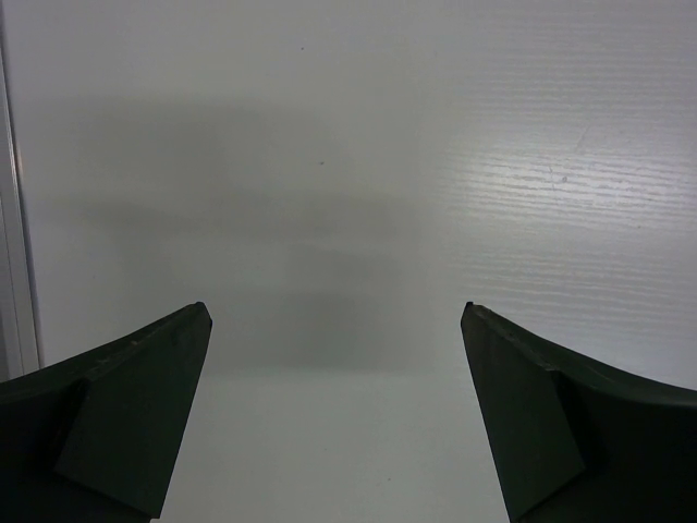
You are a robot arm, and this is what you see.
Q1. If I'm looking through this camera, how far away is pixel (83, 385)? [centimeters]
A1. 8.2cm

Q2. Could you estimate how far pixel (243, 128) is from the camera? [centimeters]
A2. 21.0cm

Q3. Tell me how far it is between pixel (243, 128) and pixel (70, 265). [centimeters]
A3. 12.4cm

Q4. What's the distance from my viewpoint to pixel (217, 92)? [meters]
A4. 0.208m

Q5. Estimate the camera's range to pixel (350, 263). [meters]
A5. 0.220m

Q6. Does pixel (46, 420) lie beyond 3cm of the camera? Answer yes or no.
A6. yes

